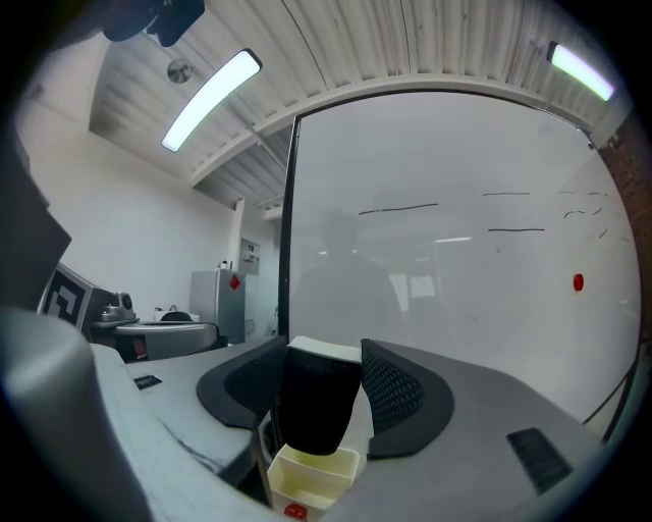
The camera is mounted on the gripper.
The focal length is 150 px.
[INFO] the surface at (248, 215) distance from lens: 300.6 centimeters
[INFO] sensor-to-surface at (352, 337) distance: 21.1 centimeters
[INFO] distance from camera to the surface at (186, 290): 193.1 centimeters
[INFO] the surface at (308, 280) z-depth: 25.5 centimeters
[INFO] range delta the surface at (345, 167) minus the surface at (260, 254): -300.2 centimeters
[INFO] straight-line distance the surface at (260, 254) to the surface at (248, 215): 88.4 centimeters
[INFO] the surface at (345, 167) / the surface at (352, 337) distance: 30.4 centimeters
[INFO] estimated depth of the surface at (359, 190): 25.6 centimeters
